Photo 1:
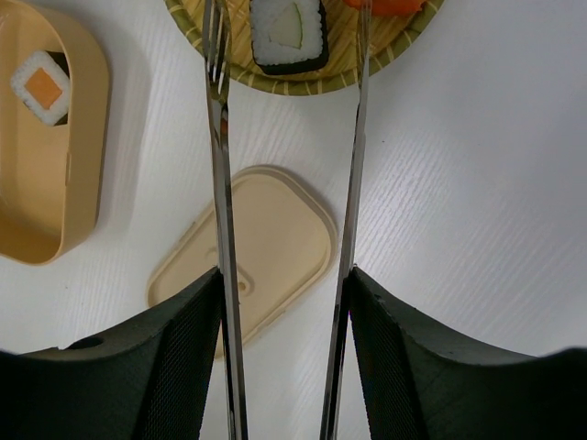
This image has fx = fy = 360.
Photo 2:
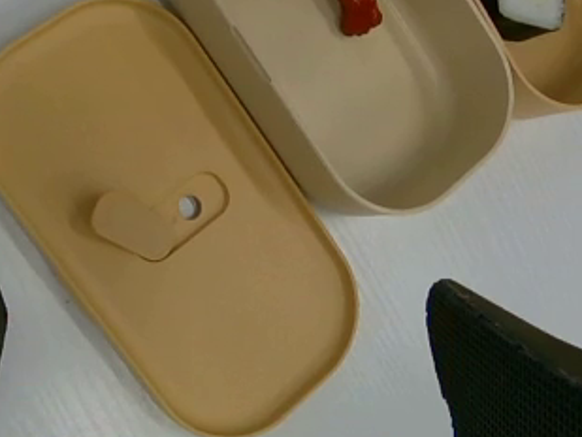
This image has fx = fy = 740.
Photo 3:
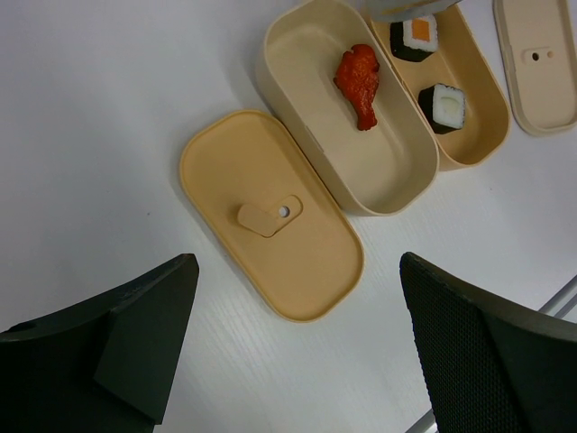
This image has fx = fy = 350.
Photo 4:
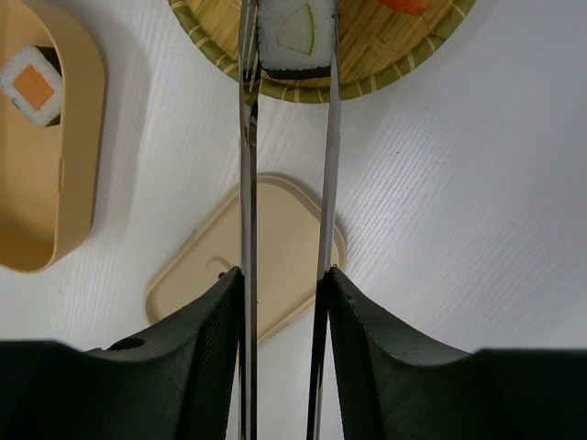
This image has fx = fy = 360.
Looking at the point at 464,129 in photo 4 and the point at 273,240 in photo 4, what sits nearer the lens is the point at 464,129 in photo 4.
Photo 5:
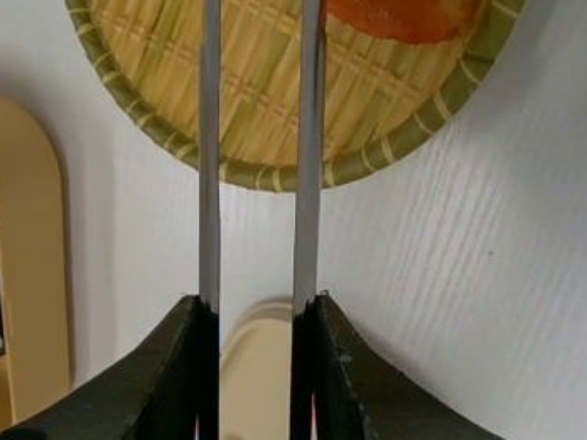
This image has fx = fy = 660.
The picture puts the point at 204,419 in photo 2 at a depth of 299 mm.
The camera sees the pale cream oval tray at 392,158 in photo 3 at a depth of 347 mm.
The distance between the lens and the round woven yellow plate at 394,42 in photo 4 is 192 mm.
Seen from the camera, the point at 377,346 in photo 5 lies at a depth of 255 mm.
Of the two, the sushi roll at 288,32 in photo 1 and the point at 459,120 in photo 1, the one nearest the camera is the sushi roll at 288,32 in photo 1.
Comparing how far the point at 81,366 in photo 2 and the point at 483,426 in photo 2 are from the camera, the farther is the point at 81,366 in photo 2.
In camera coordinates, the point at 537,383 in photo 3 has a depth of 63 mm.
